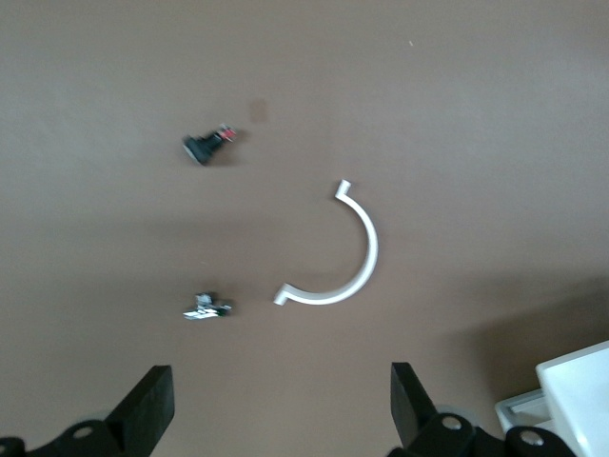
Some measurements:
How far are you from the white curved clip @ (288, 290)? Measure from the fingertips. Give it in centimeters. About 35.2 centimeters.
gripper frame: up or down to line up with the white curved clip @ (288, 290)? Down.
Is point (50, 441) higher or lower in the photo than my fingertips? Lower.
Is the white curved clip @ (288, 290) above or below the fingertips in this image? Above.
